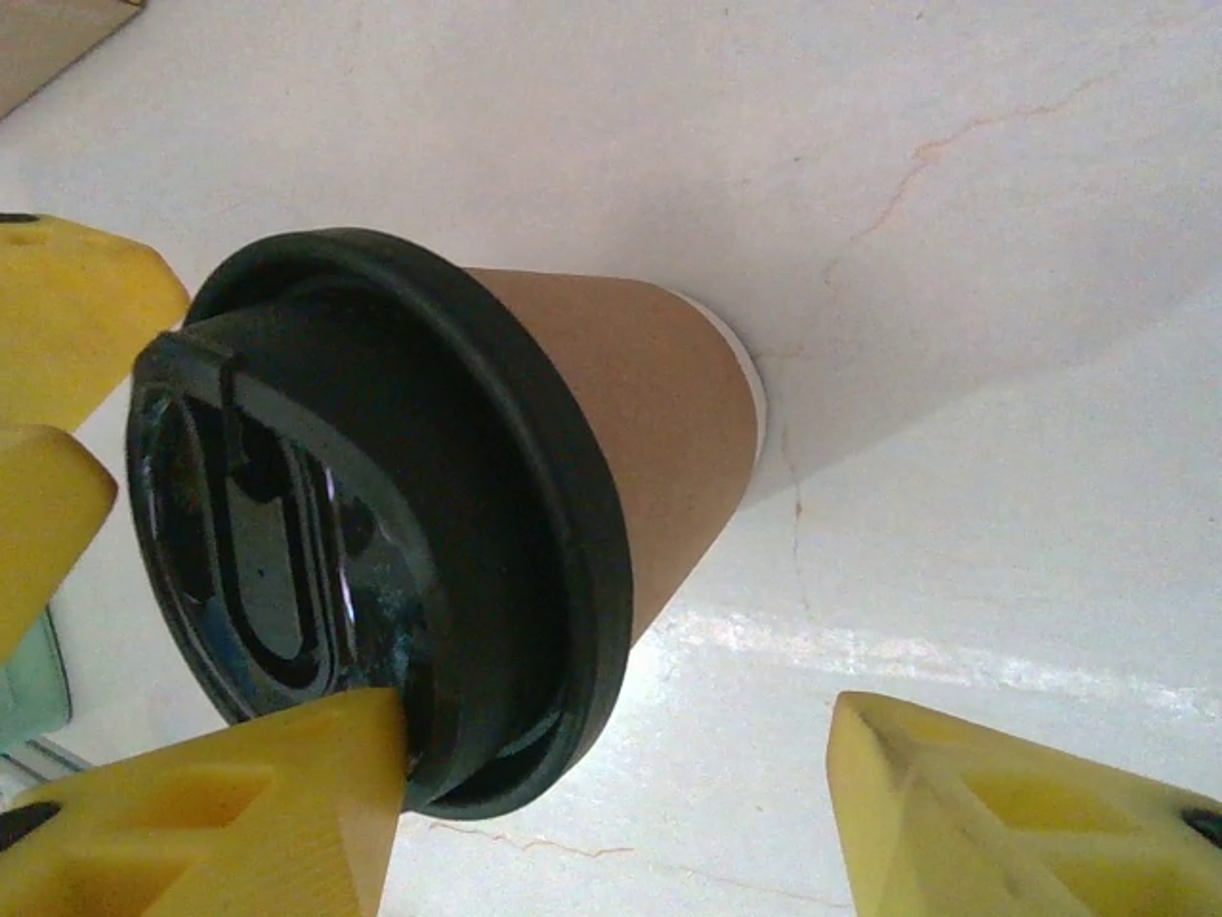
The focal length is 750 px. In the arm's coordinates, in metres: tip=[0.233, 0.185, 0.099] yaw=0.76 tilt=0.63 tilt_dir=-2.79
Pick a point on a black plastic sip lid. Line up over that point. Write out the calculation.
Black plastic sip lid: pixel (363, 516)
Spot straight below the gripper: (618, 726)
Gap right in the image ≈ -0.021 m
Gap up in the image ≈ 0.028 m
Image right, in the arm's axes = (cos(yaw), sin(yaw)) = (cos(0.76), sin(0.76)) = (0.725, 0.689)
Image up, in the arm's axes = (-sin(yaw), cos(yaw)) = (-0.689, 0.725)
Move = gap right · image right + gap up · image up = -0.021 · (0.725, 0.689) + 0.028 · (-0.689, 0.725) = (-0.035, 0.006) m
Target = tip + move = (0.233, 0.185) + (-0.035, 0.006) = (0.198, 0.191) m
Length of the move = √((-0.035)² + 0.006²) = 0.036 m
Lined up to begin with (within 0.02 m)? 0.036 ≥ 0.02, so no
